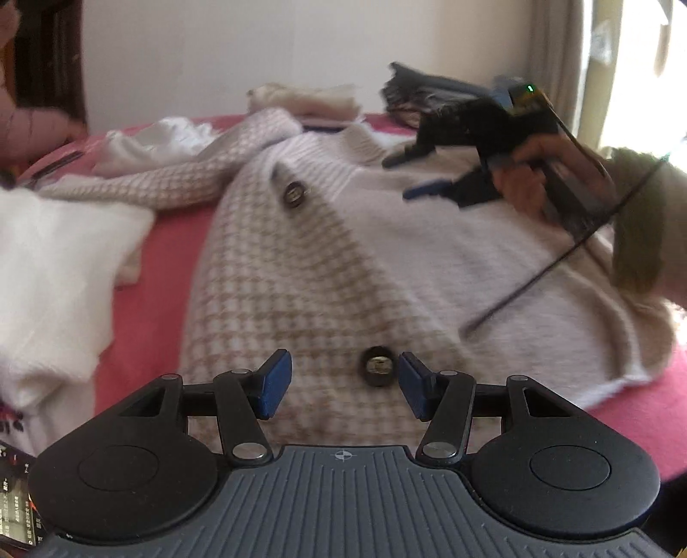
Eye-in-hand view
Q1. Range to point (414,261)?
A1. 305 mm

Q2. From this vantage point, how far off is point (85,350)?
A2. 169 mm

Q3. Where along the depth axis is point (500,28), counting from the camera?
A3. 1181 mm

Q4. Say which is nearer to the lens: point (115,65) or point (161,132).
A4. point (161,132)

